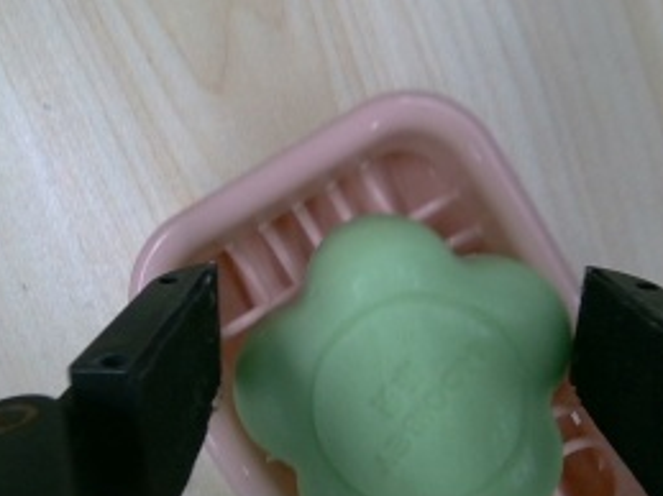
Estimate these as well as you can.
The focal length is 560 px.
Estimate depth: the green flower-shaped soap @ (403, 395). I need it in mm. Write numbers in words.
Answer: one hundred millimetres
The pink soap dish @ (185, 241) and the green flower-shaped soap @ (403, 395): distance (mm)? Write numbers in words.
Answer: sixty-eight millimetres
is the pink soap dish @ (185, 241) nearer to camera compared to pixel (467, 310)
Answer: no
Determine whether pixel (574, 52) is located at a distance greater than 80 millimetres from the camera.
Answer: yes
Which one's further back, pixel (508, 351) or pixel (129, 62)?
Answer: pixel (129, 62)
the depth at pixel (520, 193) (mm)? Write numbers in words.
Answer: one hundred thirty-nine millimetres
